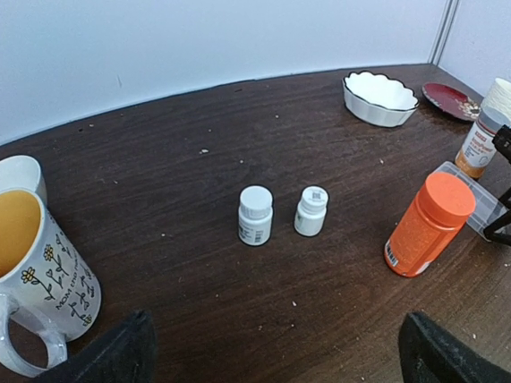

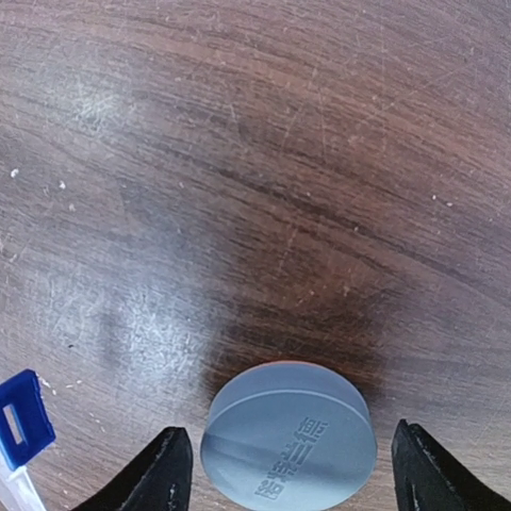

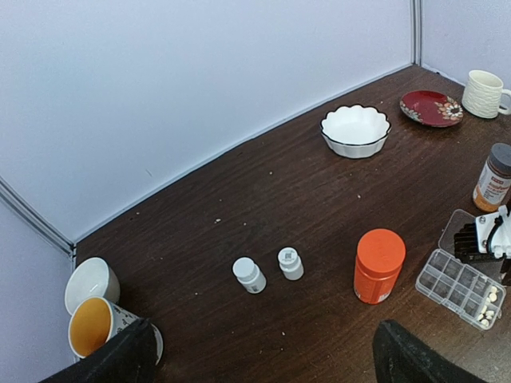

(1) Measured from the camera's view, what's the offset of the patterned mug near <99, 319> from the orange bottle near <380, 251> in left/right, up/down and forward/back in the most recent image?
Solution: left: 34.7 cm / down: 11.3 cm / forward: 4.5 cm
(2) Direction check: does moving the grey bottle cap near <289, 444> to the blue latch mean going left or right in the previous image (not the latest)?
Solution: left
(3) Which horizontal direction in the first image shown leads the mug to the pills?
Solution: right
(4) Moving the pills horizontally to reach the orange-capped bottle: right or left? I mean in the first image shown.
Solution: right
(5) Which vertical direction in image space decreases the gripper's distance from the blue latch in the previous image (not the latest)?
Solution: up
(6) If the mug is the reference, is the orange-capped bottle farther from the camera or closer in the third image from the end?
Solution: farther
